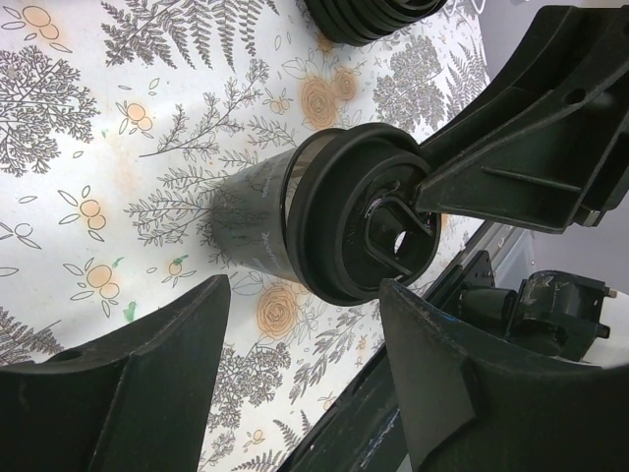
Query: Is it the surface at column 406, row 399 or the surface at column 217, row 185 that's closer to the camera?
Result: It's the surface at column 406, row 399.
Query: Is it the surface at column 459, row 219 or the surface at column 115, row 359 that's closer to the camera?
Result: It's the surface at column 115, row 359.
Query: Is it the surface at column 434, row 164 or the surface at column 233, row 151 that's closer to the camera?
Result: It's the surface at column 434, row 164.
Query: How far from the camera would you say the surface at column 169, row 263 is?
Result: Looks like 0.234 m.
